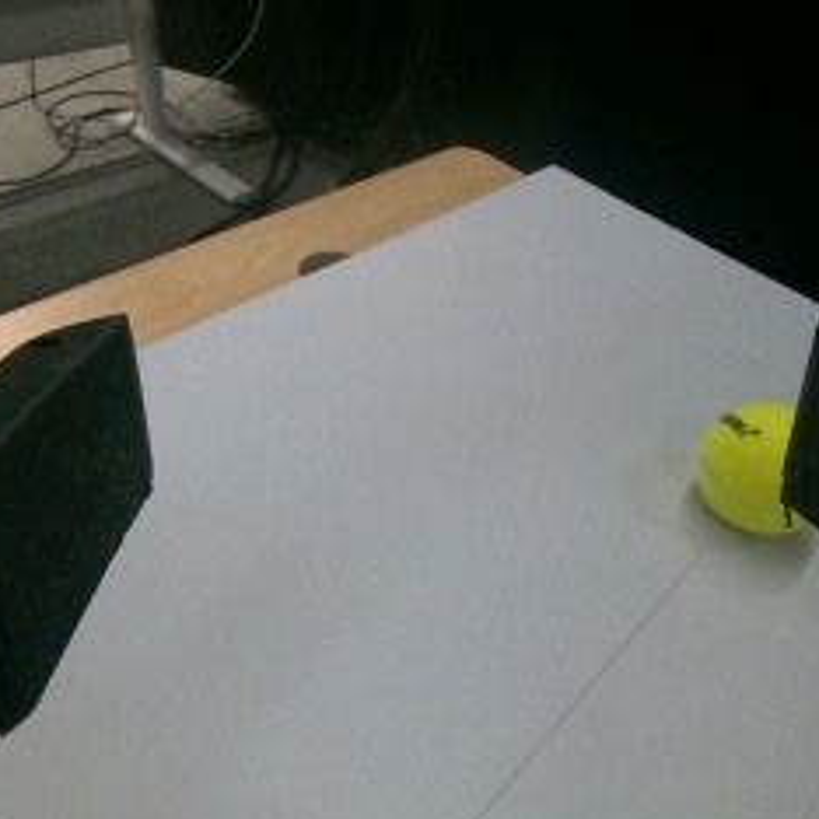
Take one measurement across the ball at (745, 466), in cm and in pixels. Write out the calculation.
Physical span: about 6.3 cm
Edges: (739, 408), (754, 533)
Span in pixels = sqrt((754 - 739)^2 + (533 - 408)^2) = 126 px
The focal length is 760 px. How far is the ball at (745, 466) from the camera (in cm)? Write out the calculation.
Depth = focal length * physical span / span in pixels = 760 * 6.3 / 126 = 38.0 cm
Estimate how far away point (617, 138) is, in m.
1.353
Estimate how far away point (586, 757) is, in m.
0.303
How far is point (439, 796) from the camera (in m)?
0.284
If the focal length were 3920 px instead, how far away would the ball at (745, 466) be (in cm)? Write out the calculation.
Depth = focal length * physical span / span in pixels = 3920 * 6.3 / 126 = 196.0 cm
